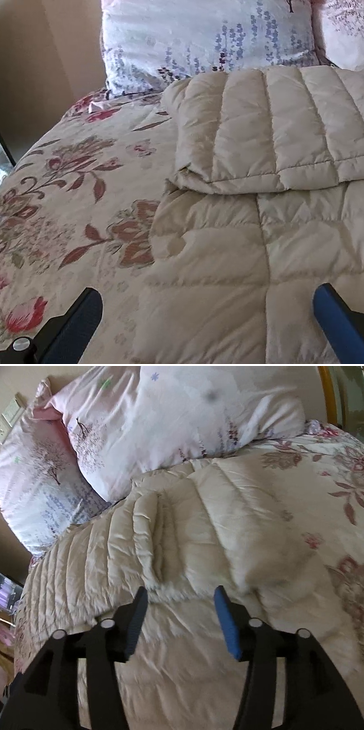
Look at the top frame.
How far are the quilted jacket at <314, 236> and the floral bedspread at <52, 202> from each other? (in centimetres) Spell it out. twenty-five centimetres
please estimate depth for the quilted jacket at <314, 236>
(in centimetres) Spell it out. fourteen centimetres
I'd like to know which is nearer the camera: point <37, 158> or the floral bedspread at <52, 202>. the floral bedspread at <52, 202>
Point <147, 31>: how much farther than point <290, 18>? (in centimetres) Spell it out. six centimetres
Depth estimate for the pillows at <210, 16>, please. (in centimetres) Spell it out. thirty-five centimetres
